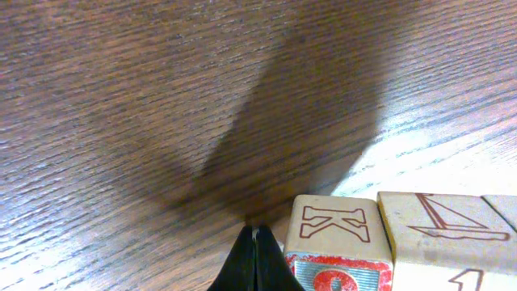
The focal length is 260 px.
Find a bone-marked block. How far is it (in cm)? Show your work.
Position in the image: (336, 250)
Edges: (286, 242), (387, 242)
Size in pixels = 387 - 286 = 101 px
Actual size ≈ 2.9 cm
Depth = focal length × actual size / size in pixels = 260 × 2.9 / 101 = 7.5 cm
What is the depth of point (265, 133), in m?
0.09
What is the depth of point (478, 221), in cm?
7.9
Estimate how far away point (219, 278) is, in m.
0.06
